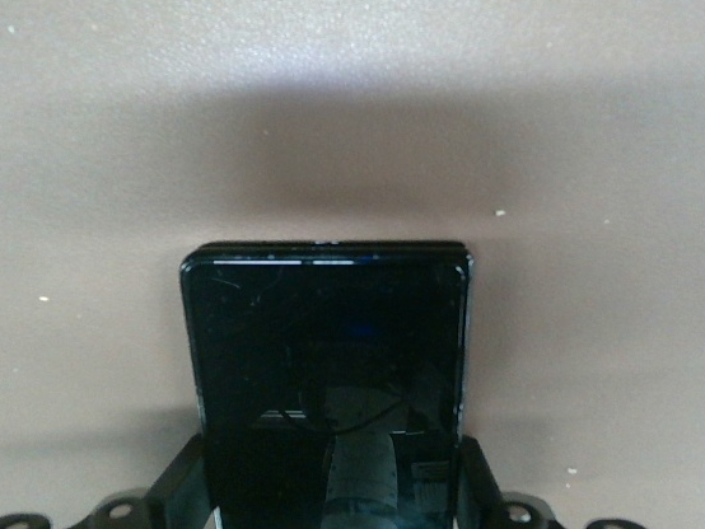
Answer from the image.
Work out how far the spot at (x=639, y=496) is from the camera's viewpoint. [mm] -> roughly 150 mm
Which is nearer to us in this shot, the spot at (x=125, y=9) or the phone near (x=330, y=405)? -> the spot at (x=125, y=9)
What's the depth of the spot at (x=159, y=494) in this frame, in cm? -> roughly 12.0 cm
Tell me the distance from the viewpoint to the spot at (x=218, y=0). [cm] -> roughly 10.9 cm
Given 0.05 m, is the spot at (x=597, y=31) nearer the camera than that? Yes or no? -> no
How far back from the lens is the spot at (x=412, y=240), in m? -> roughly 0.123 m
